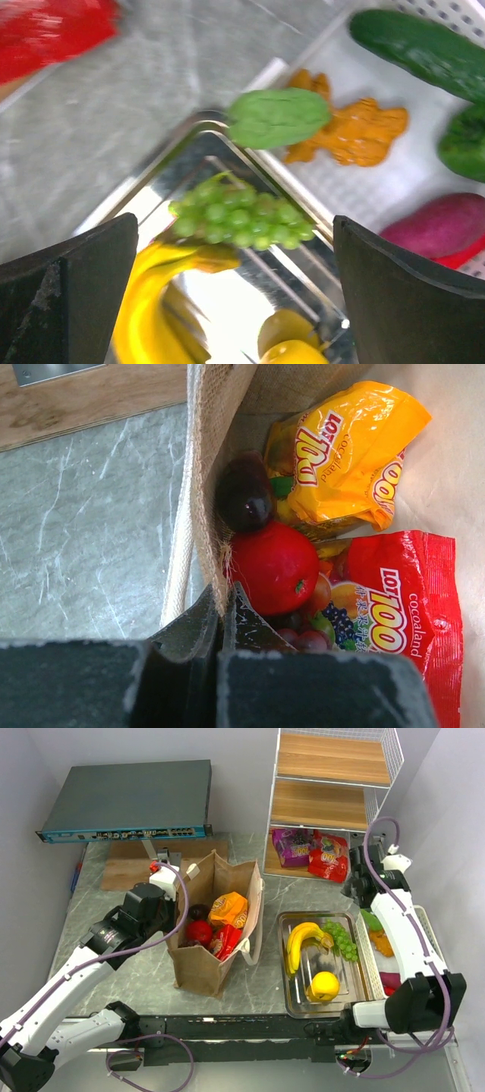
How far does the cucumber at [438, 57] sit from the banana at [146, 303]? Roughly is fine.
roughly 34 centimetres
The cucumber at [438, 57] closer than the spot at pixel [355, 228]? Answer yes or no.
no
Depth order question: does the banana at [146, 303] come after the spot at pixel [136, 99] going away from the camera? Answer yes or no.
no
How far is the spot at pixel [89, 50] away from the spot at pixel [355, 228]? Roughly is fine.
roughly 30 centimetres
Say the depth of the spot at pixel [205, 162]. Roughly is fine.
roughly 35 centimetres
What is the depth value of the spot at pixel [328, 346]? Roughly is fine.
roughly 37 centimetres
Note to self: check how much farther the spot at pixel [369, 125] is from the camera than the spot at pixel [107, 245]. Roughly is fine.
roughly 21 centimetres
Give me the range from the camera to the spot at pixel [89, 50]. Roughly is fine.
roughly 31 centimetres
